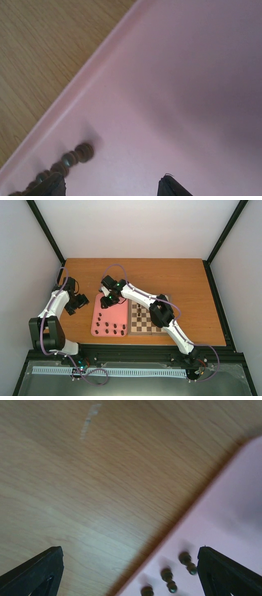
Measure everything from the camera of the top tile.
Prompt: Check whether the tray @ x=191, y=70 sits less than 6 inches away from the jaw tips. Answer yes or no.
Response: Yes.

